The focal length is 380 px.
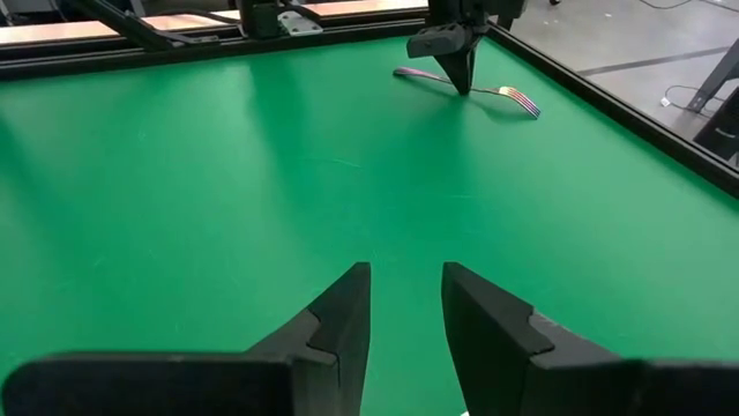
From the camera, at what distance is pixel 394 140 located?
1.335ft

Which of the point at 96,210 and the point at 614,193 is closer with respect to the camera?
the point at 96,210

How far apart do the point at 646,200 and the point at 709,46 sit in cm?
373.6

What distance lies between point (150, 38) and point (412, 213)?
0.408 meters

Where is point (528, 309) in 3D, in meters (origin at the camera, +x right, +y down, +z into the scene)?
(0.032, 0.020, 0.075)

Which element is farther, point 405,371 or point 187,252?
point 187,252

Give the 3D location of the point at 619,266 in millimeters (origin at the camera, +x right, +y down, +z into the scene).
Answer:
(204, 46, 305)

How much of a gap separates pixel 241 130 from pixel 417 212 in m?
0.211

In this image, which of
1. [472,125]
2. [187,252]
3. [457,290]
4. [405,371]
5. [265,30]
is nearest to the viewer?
[457,290]

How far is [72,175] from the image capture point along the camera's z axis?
33.5 centimetres

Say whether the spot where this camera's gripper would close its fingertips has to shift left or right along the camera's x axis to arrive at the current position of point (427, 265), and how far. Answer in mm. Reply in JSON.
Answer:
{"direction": "right", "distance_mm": 34}

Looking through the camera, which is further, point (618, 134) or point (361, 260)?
point (618, 134)

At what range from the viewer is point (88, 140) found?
37.0cm

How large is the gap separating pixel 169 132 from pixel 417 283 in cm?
30.1

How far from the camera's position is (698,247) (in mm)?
325

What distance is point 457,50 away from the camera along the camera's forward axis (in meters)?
0.401

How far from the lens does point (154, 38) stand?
0.470m

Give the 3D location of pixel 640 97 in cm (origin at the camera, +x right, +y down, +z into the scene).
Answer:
(165.9, -69.2, 227.8)

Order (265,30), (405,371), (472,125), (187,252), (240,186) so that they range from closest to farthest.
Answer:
(405,371), (187,252), (240,186), (472,125), (265,30)

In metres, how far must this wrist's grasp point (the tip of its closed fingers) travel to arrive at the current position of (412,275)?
0.180

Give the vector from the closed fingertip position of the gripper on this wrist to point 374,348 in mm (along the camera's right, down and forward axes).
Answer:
(-8, 71, 134)

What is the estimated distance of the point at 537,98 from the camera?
0.496m

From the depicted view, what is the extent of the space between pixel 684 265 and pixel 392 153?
0.901 ft

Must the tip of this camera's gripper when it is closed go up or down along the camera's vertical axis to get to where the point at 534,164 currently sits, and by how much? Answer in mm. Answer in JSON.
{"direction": "up", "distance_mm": 67}

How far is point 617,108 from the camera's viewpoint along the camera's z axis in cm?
46.4

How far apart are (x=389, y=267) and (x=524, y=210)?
14.5 cm

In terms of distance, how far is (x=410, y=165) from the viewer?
37.8 cm
